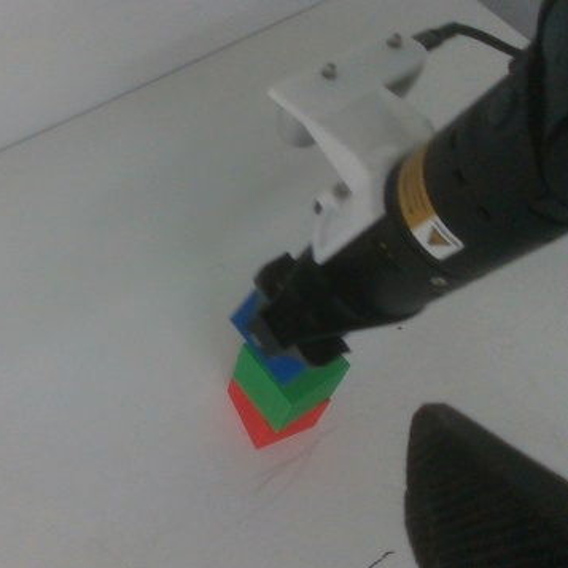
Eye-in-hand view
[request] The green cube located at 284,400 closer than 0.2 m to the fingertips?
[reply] No
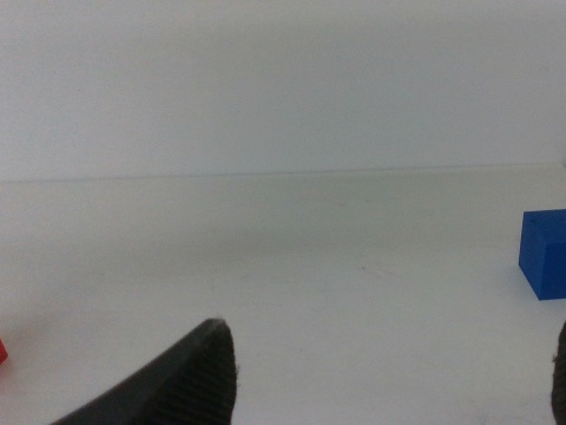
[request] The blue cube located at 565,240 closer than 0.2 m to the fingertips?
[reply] No
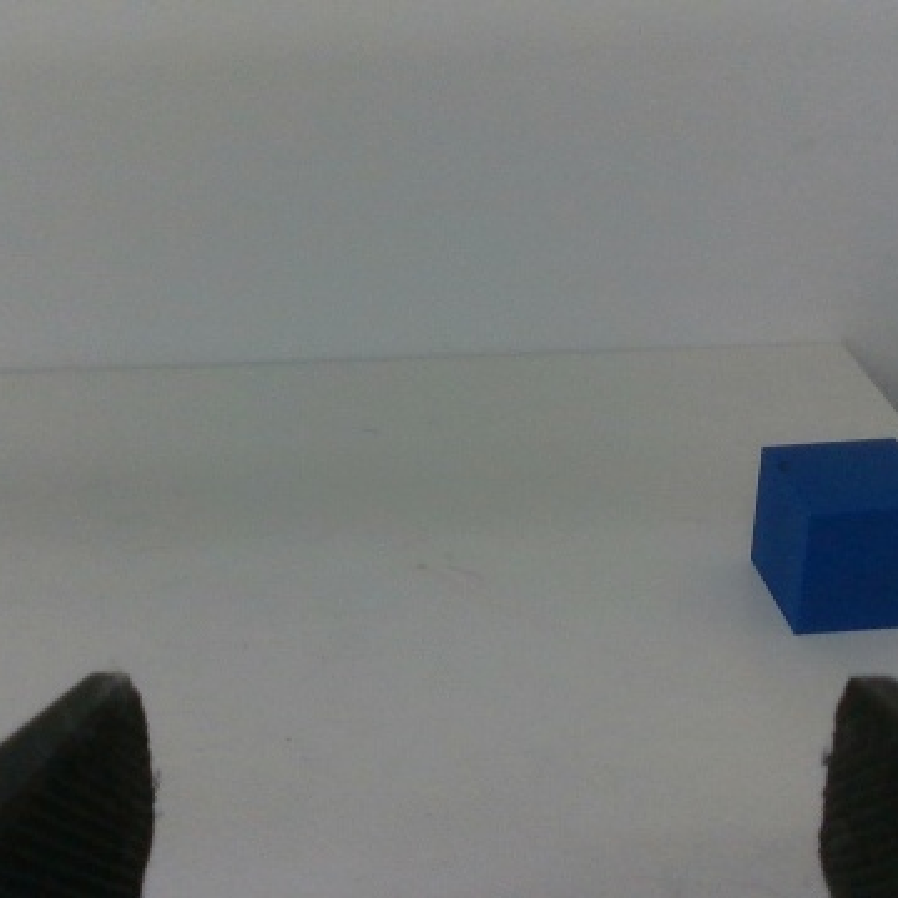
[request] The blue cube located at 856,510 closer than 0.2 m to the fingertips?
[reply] No
